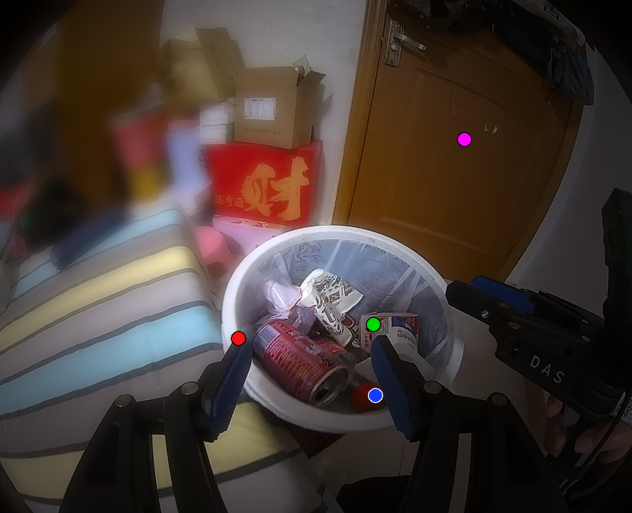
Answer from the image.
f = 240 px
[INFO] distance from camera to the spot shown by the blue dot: 19.5 cm
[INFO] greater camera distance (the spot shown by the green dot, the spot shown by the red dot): the spot shown by the green dot
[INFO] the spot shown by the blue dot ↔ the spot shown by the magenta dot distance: 84.3 cm
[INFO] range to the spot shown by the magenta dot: 61.0 cm
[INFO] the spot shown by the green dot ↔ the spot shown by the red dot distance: 19.8 cm
